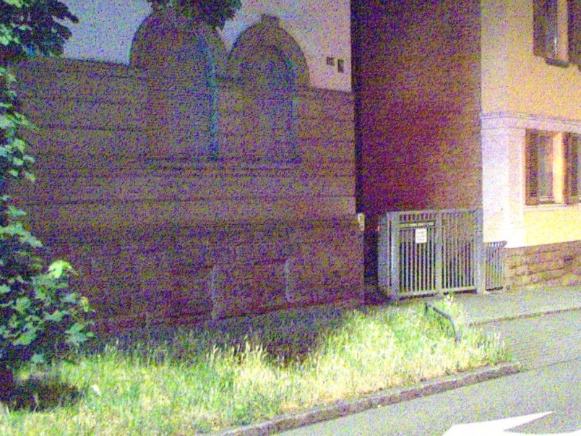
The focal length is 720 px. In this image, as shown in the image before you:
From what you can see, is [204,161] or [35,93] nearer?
[35,93]

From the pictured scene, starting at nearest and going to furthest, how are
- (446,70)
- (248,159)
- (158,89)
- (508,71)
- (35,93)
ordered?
(35,93), (158,89), (248,159), (508,71), (446,70)

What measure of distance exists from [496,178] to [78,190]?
9.74 metres

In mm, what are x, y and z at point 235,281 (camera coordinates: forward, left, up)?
(9805, 773, -840)

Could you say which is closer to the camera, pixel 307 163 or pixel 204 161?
pixel 204 161

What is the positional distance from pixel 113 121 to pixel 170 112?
981 mm

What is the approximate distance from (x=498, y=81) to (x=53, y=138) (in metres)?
10.1

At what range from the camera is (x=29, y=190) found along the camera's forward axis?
779 cm

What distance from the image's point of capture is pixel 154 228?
8.92 metres

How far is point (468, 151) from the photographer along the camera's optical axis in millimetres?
15702

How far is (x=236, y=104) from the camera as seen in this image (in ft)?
32.3

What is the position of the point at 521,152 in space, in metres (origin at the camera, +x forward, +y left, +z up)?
(15.23, -4.75, 1.30)

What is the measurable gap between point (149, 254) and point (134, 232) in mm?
345

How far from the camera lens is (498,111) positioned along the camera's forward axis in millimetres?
15100

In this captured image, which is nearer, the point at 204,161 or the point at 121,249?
the point at 121,249

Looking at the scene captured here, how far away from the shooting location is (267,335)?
772 cm

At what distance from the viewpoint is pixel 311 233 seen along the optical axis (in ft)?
35.4

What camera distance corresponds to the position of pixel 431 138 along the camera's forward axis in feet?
53.5

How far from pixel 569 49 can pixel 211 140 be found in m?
10.4

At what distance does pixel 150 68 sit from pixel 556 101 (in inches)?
411

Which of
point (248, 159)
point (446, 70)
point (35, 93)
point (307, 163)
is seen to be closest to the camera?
point (35, 93)

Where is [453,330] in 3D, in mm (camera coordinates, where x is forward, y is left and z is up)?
(8348, -1846, -1230)

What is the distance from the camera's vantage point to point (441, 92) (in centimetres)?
1610
